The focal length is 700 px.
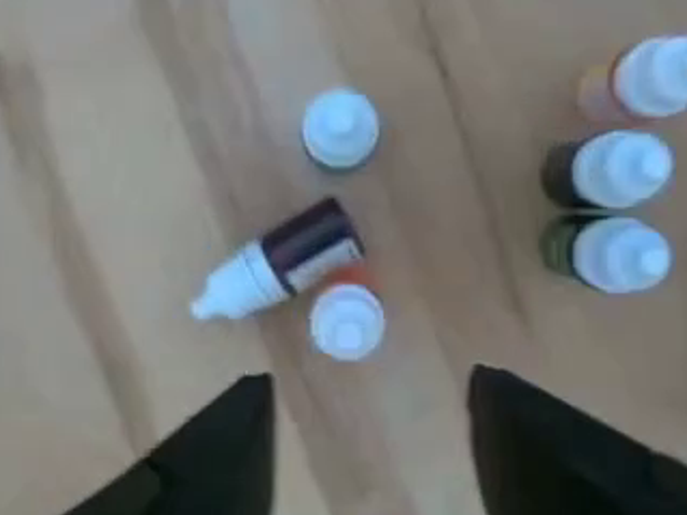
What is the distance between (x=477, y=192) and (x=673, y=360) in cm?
7.2

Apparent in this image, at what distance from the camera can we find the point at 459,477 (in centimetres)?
19.9

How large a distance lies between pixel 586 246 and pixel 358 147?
0.058 meters

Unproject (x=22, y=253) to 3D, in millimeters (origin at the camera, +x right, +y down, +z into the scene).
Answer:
(-91, -1, 192)

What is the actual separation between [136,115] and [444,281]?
0.317 feet

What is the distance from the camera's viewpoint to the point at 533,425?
0.278ft

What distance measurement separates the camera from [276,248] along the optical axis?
0.177 metres

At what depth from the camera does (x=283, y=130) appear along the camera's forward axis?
0.191 metres

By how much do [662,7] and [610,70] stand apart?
0.121 feet

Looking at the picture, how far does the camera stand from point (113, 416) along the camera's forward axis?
0.641ft

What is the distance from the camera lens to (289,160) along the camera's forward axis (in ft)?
0.630

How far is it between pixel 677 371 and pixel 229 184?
135mm

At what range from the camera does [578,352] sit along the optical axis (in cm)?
19.8

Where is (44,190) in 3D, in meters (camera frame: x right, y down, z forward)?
(-0.084, -0.019, 0.191)

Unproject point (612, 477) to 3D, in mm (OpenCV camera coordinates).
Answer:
(27, 22, 71)

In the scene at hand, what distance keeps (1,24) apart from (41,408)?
0.355 feet

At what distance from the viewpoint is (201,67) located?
0.190m

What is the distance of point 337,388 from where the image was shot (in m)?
0.197
